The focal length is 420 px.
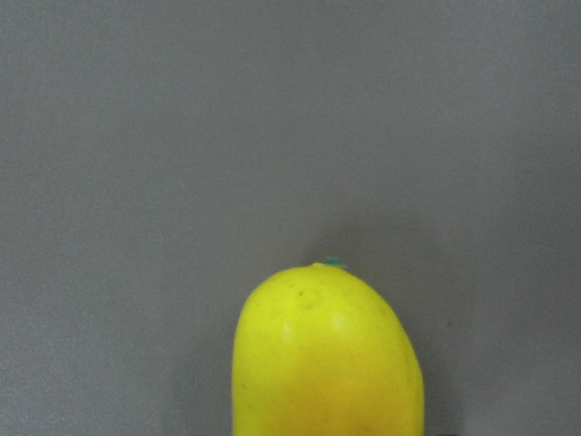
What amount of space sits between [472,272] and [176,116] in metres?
0.135

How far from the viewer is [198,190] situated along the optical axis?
0.169 m

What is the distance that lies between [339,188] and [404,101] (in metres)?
0.044

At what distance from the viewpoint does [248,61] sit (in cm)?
16.9

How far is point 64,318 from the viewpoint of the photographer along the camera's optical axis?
0.168 m

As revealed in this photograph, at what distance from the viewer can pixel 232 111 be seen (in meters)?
0.169

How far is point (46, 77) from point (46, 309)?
9.2 centimetres

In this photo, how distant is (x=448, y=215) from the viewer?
6.75 inches

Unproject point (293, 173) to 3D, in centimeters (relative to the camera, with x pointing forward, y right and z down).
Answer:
(17.0, 0.1, -1.9)

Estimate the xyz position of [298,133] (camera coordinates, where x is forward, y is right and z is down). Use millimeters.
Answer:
(170, 3, -35)

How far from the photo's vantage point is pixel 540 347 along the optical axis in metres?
0.172

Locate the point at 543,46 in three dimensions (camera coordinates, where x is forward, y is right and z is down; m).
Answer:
(0.172, 0.103, -0.071)

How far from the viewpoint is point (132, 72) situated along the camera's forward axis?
0.552 feet

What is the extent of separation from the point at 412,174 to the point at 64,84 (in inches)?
5.66

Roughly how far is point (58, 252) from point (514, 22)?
0.676 ft

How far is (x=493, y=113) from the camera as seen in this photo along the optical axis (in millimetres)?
172

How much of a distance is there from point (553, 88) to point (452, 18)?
0.165ft

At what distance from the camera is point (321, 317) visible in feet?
0.401
